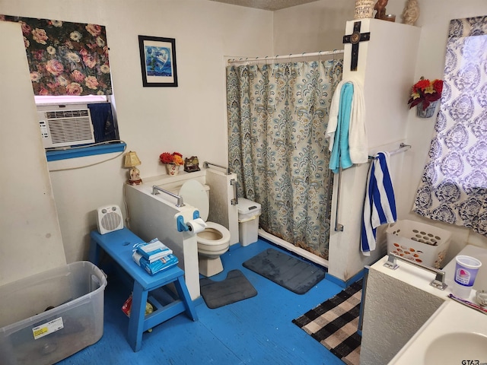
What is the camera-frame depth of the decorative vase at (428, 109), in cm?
249.8
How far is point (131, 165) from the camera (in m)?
2.648
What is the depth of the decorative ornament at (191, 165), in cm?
303.5
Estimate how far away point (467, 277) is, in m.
1.252
